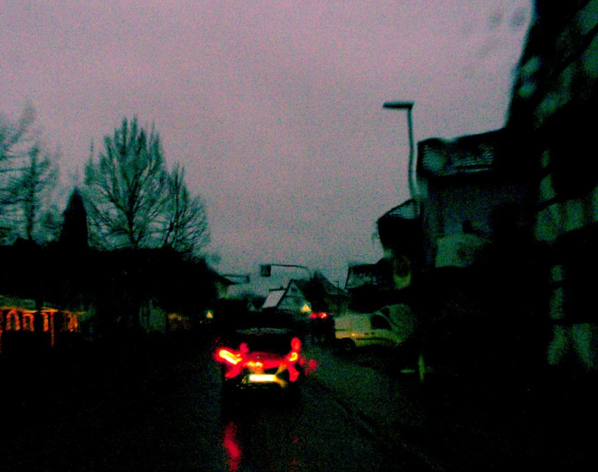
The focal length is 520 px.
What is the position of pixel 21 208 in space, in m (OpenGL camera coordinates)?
(-8.02, 0.83, -14.36)

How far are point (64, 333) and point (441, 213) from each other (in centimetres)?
1660

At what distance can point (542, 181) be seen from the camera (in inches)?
452

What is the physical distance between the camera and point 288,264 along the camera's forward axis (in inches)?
1633

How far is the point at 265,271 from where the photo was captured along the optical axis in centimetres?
4156

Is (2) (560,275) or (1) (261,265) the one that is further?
(1) (261,265)

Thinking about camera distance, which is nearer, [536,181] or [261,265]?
[536,181]

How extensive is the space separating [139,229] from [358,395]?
15.8 metres

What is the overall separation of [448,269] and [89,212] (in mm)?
15339

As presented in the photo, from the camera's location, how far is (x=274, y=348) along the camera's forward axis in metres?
10.1

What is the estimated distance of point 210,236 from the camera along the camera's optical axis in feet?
89.7

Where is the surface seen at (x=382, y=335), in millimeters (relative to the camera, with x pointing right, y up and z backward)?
(3832, -4669, -24921)

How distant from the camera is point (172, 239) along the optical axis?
25.5 m

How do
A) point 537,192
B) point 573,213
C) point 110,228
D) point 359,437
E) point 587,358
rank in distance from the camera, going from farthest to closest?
point 110,228, point 537,192, point 573,213, point 587,358, point 359,437

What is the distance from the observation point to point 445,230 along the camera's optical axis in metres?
20.7

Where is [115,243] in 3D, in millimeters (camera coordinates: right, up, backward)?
(-9060, -303, -24808)

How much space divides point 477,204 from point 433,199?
1.55 meters

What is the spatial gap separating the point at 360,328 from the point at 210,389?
16.1 metres

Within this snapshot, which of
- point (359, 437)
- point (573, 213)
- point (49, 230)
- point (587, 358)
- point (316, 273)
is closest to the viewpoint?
point (359, 437)

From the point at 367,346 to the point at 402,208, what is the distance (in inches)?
538

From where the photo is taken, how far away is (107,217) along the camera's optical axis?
25.2 metres

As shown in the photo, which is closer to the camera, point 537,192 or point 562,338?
point 562,338

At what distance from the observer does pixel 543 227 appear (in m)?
11.3
